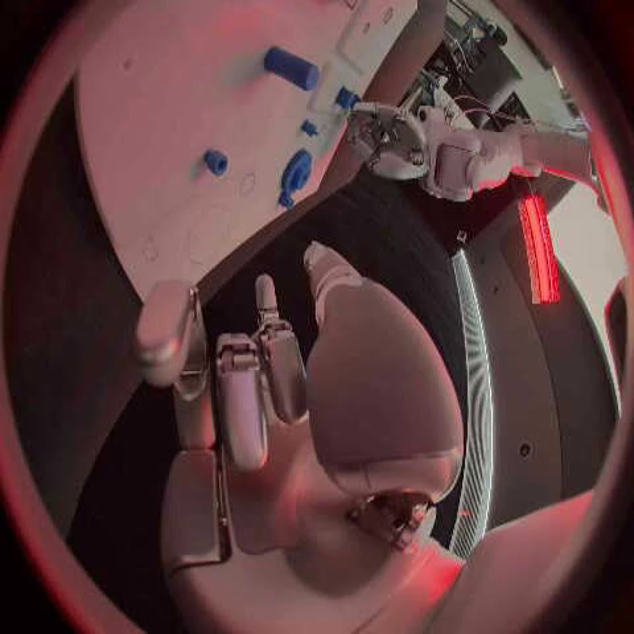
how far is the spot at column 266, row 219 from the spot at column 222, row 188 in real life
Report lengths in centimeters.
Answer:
13.1 cm
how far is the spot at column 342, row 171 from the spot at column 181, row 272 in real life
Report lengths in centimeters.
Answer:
50.2 cm
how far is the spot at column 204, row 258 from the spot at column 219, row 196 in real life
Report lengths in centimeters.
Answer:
6.5 cm
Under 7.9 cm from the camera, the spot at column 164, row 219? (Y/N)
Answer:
N
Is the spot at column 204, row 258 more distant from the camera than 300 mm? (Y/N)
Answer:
N
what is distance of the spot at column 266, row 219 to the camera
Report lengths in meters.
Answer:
0.269 m
